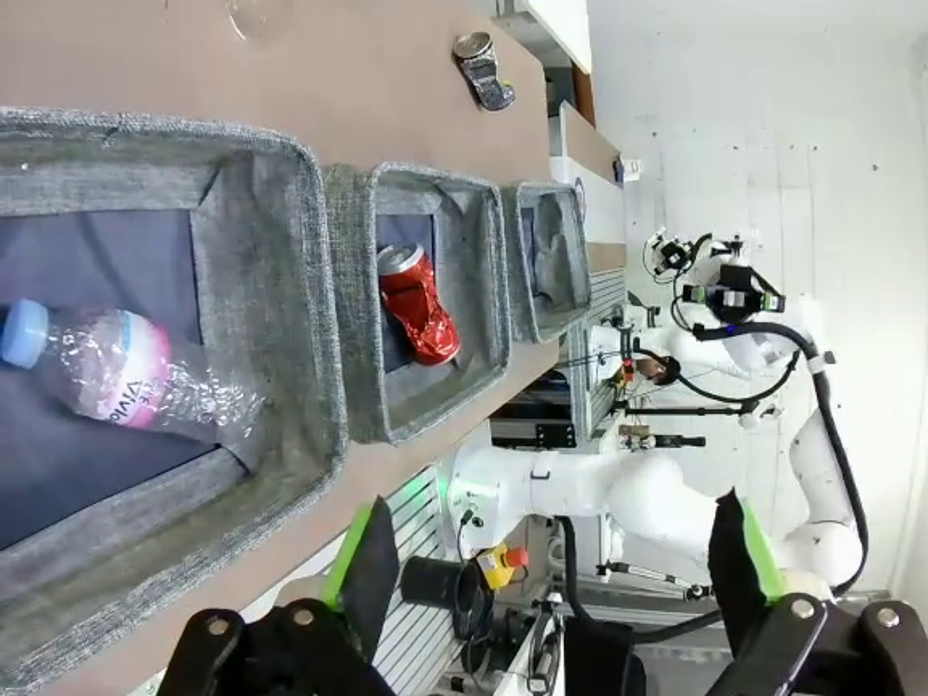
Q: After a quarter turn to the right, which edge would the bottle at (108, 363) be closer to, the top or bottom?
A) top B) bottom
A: A
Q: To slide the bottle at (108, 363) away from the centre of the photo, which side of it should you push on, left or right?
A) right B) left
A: A
